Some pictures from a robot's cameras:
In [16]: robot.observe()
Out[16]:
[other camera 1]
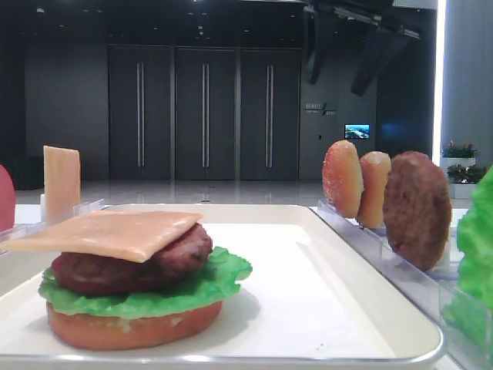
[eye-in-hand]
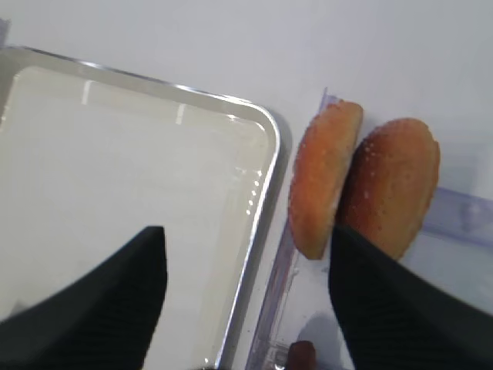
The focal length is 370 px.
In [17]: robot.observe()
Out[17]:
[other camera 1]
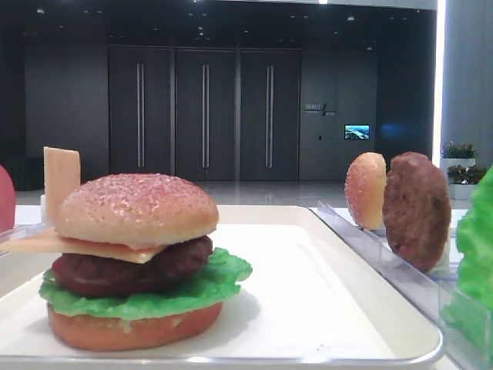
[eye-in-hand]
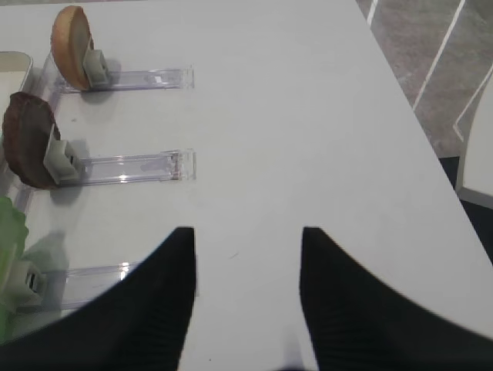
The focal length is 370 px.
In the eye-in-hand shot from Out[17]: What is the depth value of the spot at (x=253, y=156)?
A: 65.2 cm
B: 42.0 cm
B: 42.0 cm

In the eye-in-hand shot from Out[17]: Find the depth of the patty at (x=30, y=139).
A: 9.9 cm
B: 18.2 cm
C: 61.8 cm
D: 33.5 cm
D: 33.5 cm

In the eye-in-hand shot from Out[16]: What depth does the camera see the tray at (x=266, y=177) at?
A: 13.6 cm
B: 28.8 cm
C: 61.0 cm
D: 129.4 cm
B: 28.8 cm

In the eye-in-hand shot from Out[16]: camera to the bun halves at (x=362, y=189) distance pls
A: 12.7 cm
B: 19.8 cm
B: 19.8 cm

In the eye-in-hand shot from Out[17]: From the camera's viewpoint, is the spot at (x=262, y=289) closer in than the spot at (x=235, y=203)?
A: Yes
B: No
A: Yes

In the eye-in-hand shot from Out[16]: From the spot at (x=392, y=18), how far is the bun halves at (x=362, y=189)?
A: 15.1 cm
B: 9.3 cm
A: 15.1 cm

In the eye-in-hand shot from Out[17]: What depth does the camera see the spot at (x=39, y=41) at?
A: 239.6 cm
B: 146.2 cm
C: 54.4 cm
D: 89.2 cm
C: 54.4 cm

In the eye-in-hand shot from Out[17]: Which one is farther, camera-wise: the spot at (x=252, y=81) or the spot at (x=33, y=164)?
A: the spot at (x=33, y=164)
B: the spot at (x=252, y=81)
B: the spot at (x=252, y=81)

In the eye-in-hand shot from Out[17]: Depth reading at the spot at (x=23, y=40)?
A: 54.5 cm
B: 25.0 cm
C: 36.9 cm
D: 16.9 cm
A: 54.5 cm

